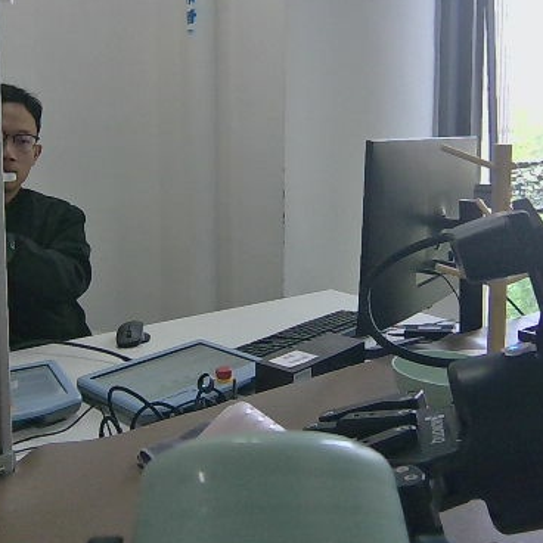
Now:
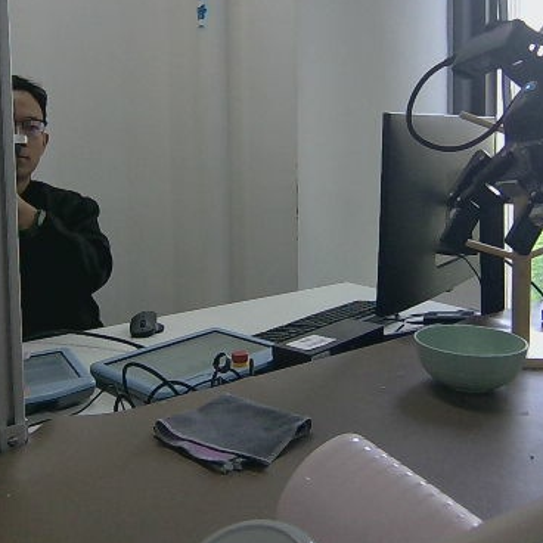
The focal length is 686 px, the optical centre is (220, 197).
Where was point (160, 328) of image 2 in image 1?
[146, 338]
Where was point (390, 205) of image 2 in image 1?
[372, 229]
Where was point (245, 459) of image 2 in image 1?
hidden
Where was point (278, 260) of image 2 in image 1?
[264, 264]
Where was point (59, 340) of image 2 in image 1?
[47, 349]
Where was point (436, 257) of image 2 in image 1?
[416, 276]
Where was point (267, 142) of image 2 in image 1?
[255, 147]
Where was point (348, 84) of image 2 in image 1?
[336, 91]
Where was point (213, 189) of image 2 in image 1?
[200, 193]
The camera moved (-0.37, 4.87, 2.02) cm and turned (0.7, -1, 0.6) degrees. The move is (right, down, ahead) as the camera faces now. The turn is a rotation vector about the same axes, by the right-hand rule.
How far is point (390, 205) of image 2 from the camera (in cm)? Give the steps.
In image 1: (372, 229)
Lens distortion: small
Corrected for the turn = (372, 229) rotated by (-0.7, 1, -0.6) degrees = (385, 236)
Disparity in y = 236 - 205 = 31 px
Pixels from centre = 236 - 197 = 39 px
Depth = (focal length × move down - pixels from centre × move ahead) / disparity = (686 × 4.87 - 39 × 2.02) / 31 = (3340.82 - 78.78) / 31 = 3262.04 / 31 = 105.2 cm
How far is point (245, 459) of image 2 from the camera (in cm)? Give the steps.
In image 1: hidden, so can't triangulate
Depth by eye ≈ 65.1 cm
